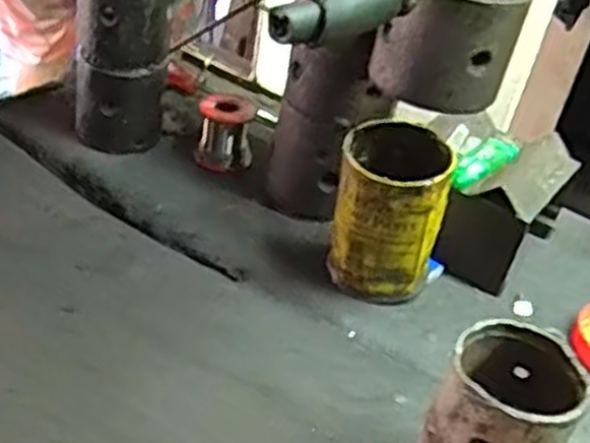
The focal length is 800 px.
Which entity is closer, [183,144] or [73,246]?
[73,246]

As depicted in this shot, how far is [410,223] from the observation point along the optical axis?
55.1cm

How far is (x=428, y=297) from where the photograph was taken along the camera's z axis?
24.41 inches

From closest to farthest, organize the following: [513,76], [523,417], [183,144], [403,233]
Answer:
[523,417] → [403,233] → [183,144] → [513,76]

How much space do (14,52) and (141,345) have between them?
1425 millimetres

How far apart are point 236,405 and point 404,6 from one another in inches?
10.44

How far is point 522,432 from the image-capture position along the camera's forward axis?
39.4 cm

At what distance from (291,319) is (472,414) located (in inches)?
8.09

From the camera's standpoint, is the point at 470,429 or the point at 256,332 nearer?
the point at 470,429

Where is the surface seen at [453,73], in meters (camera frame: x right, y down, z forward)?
(0.100, -0.095, 0.526)

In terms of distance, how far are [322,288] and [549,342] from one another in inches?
8.35

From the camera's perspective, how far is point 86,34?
66.6 cm

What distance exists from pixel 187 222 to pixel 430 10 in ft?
0.87

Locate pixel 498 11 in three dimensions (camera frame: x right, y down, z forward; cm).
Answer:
(12.3, -13.0, 50.9)

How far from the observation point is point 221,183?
70.8 cm

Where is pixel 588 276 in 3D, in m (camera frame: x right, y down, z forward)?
(0.238, 0.046, 0.686)

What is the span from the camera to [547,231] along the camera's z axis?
0.71 metres

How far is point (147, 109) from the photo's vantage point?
718 millimetres

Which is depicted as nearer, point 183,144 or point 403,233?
point 403,233

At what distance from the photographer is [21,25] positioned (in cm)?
171.4

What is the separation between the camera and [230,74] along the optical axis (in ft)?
2.87

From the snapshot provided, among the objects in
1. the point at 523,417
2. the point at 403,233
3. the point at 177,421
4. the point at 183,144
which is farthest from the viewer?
the point at 183,144

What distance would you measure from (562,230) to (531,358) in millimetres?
298
